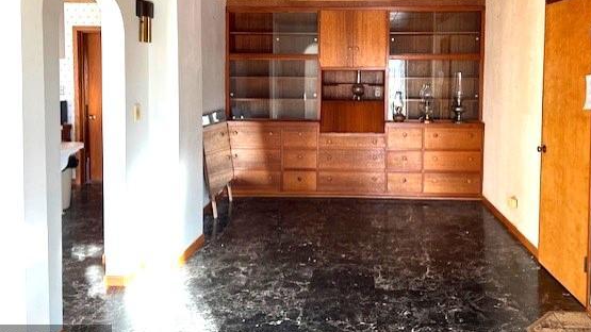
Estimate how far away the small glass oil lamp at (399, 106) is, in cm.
593.4
